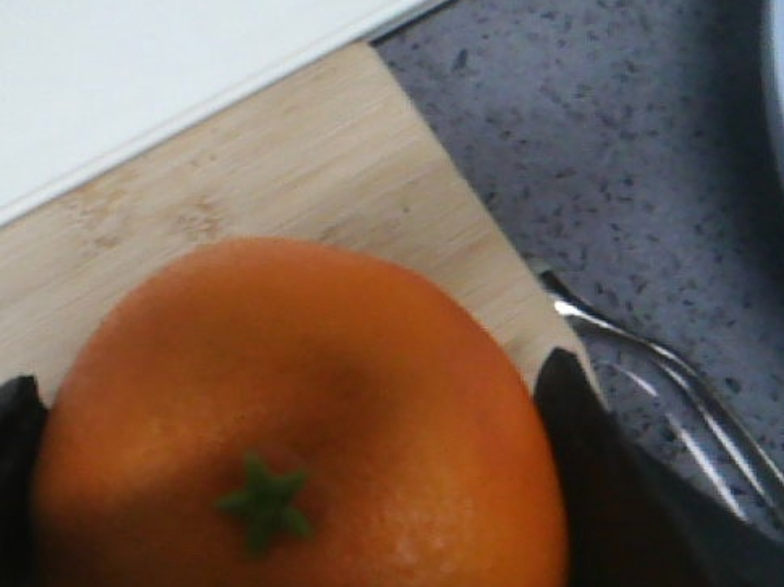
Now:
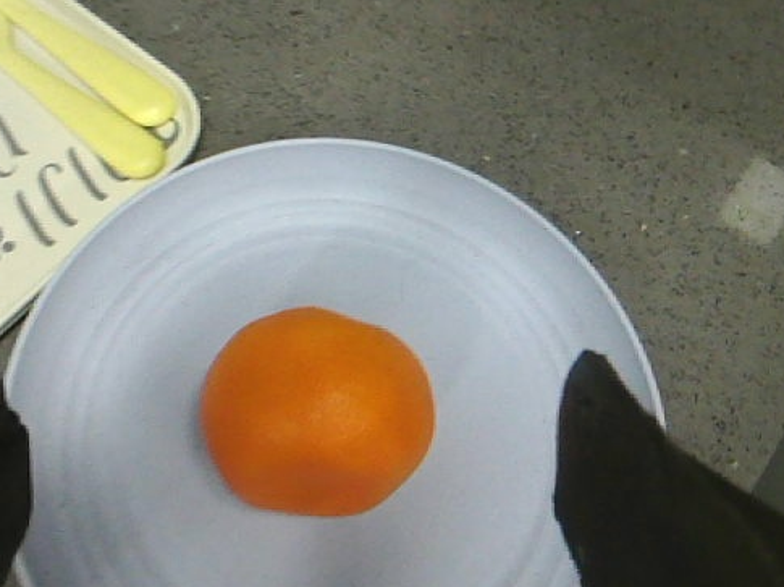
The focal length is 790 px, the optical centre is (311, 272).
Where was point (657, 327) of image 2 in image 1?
out of view
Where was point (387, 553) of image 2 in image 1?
out of view
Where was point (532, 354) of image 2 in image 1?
out of view
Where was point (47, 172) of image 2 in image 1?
out of view
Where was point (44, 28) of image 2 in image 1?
out of view
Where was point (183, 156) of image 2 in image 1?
out of view
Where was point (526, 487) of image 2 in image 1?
out of view
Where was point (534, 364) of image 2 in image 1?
out of view
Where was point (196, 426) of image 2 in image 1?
out of view
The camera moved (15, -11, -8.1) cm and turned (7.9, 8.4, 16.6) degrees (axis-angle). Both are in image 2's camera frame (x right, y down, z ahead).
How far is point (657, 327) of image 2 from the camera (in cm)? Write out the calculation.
Same point in image 1: out of view, so can't triangulate
Estimated depth: about 31.7 cm
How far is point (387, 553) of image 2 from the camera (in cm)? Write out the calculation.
Same point in image 1: out of view, so can't triangulate
Estimated depth: about 27.6 cm
